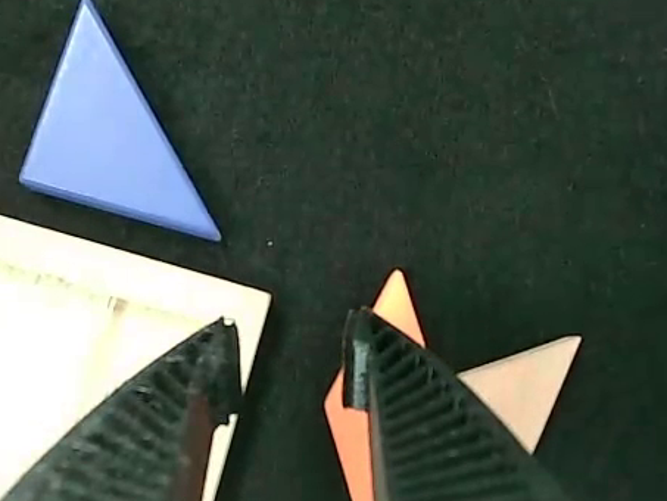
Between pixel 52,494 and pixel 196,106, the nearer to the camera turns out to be pixel 52,494.
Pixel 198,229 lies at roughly 0.151 m from the camera.
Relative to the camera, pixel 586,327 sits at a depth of 0.160 m.
